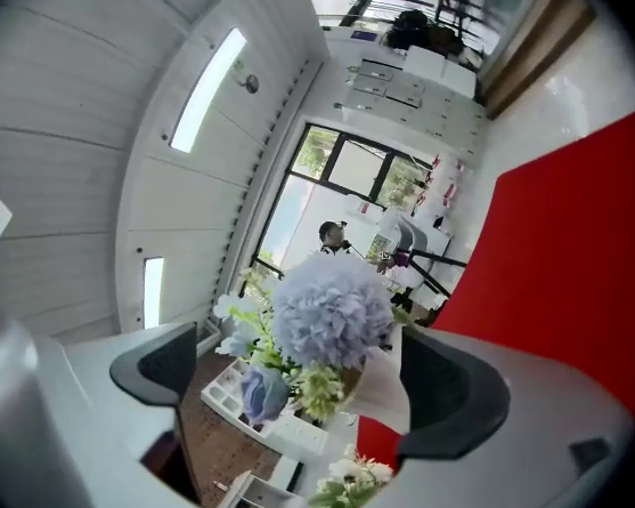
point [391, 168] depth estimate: 8.3 feet
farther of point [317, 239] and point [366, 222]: Point [317, 239]
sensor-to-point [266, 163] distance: 8.1 feet
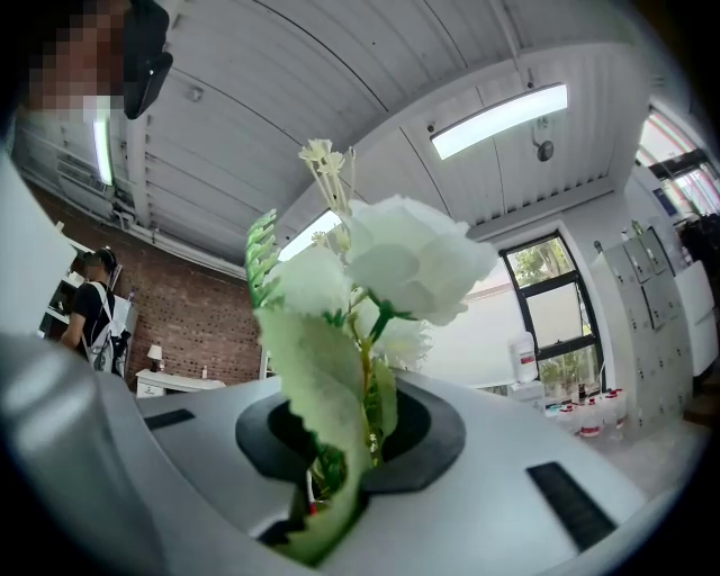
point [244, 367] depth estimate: 8.0 feet
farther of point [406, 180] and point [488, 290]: Point [488, 290]
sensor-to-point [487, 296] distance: 7.0 feet
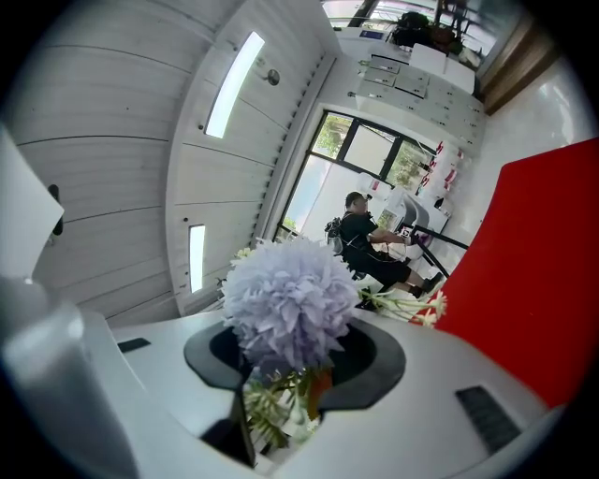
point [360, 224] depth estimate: 4.1 feet
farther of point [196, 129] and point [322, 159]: Point [322, 159]
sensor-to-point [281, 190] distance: 9.2 feet
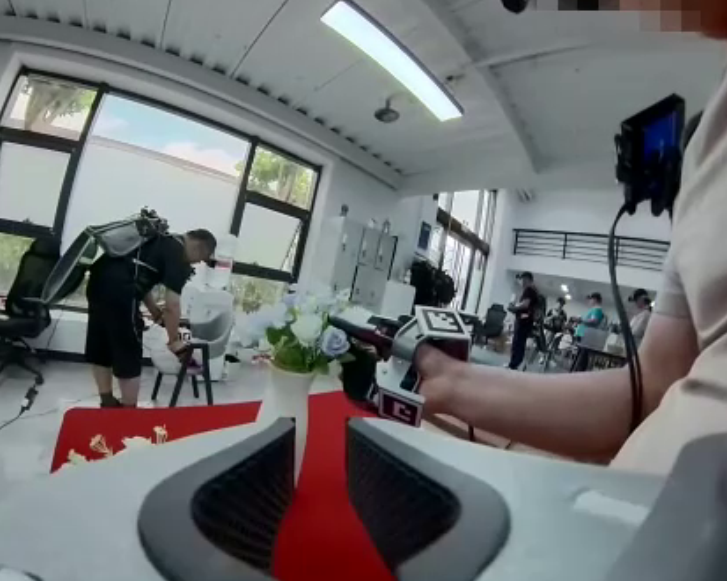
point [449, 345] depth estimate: 1.1 feet
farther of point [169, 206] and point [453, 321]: Point [169, 206]
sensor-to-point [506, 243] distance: 15.6 feet
